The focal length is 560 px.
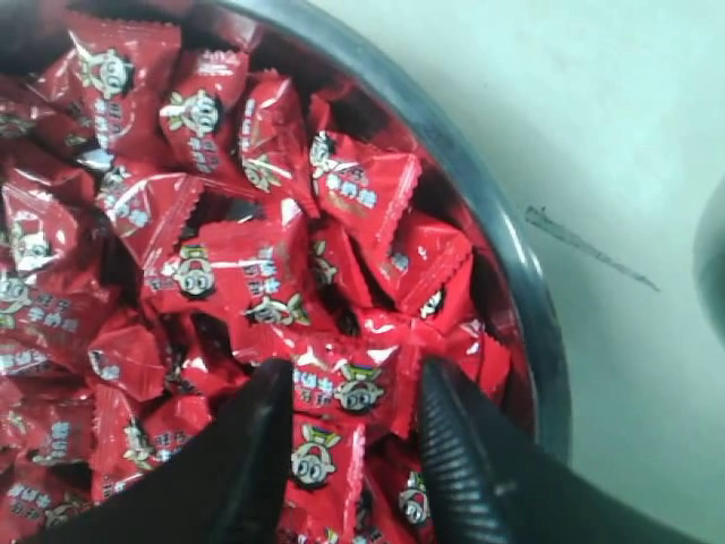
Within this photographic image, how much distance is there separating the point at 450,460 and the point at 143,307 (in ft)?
0.38

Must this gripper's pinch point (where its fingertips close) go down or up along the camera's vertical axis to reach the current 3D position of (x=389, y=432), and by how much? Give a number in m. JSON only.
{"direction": "down", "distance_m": 0.020}

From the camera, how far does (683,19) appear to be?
0.14 meters

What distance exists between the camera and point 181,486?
7.0 centimetres

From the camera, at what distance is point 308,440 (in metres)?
0.15

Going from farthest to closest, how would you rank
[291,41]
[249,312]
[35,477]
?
[35,477]
[249,312]
[291,41]

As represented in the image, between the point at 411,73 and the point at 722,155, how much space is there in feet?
0.28

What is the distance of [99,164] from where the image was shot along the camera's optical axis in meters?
0.18

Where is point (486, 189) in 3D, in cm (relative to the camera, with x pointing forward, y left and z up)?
(12.6, -2.8, 1.3)

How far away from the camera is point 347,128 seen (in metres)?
0.16

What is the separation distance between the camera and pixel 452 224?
0.15 m

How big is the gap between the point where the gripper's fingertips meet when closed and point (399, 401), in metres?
0.03

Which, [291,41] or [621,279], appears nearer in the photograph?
[291,41]

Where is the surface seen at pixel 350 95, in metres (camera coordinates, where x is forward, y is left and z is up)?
(0.145, 0.003, 0.040)

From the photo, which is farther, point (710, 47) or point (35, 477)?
point (35, 477)

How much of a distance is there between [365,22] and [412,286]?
0.08 meters

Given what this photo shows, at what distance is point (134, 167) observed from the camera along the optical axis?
164 mm

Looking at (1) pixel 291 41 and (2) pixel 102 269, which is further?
(2) pixel 102 269

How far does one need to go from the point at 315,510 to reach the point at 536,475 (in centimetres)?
9.4

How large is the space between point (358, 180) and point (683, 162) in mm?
87

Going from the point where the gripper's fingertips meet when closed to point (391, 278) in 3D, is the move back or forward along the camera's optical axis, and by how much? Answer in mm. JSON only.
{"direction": "forward", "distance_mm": 33}

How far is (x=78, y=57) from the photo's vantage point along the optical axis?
151 mm

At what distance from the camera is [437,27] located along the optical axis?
15.7cm

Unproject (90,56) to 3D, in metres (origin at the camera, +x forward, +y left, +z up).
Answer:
(0.148, 0.071, 0.051)

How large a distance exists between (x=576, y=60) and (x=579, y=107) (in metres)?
0.01

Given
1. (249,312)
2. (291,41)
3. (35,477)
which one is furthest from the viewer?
(35,477)

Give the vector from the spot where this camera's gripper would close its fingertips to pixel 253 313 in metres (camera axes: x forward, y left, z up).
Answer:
(0.032, 0.029, 0.014)
